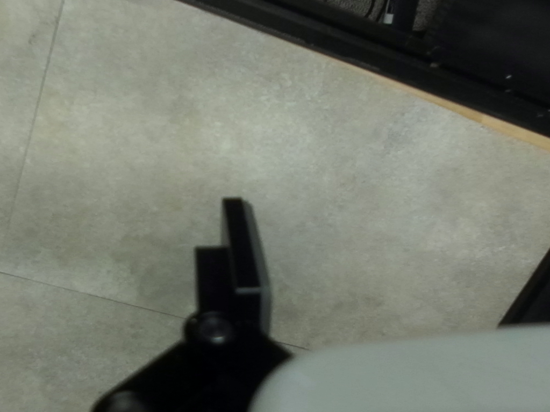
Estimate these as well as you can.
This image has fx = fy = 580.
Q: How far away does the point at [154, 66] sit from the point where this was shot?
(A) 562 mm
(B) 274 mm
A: B
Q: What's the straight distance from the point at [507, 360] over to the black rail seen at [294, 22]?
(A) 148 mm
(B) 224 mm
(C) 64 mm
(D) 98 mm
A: B
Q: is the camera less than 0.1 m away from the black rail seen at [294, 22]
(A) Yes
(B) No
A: B
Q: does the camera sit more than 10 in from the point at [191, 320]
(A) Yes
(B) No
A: B
